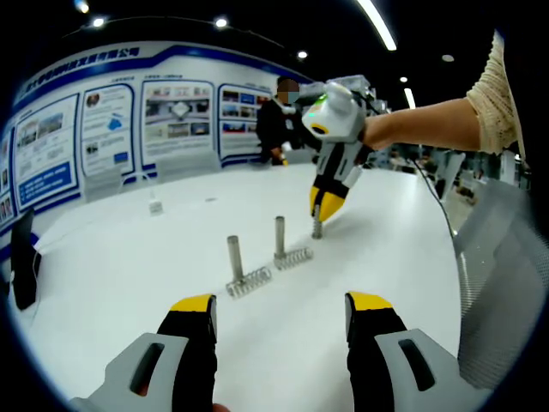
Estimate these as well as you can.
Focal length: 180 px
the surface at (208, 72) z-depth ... 173.8cm
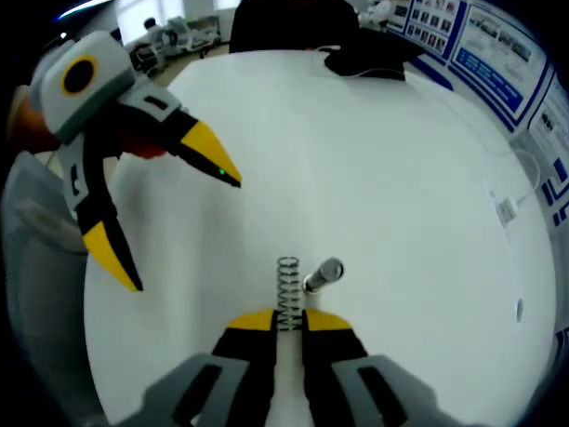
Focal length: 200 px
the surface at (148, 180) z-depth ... 17.9cm
